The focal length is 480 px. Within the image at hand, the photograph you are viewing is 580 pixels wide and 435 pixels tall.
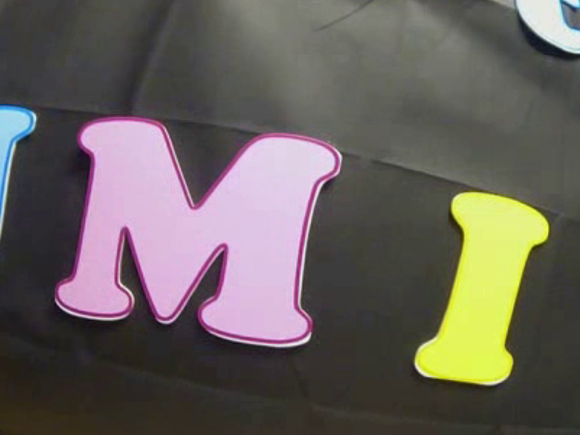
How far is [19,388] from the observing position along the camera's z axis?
53.3 cm

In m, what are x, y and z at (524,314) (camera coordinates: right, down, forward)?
(0.338, 0.146, 0.592)

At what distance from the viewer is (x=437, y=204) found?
587mm

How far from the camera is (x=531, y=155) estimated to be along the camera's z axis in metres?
0.615

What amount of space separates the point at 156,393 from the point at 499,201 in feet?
1.806

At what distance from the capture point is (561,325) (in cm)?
59.9

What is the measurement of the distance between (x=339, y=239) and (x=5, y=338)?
1.567 ft

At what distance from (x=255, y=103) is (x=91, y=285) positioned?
0.330 metres

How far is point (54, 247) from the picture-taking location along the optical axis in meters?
0.543

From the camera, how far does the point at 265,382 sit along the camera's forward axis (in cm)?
55.6

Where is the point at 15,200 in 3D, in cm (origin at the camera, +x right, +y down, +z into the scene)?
(-36.4, -4.4, 54.4)

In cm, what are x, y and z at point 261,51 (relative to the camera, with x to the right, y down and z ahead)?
(-4.0, -25.9, 59.5)

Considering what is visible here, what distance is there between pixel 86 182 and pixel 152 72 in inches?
7.37

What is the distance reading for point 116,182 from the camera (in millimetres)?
551

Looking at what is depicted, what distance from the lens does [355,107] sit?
1.943 feet

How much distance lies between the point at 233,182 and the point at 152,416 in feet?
1.197

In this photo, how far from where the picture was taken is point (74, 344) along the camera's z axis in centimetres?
54.0

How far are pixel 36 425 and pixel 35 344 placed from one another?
0.146 m
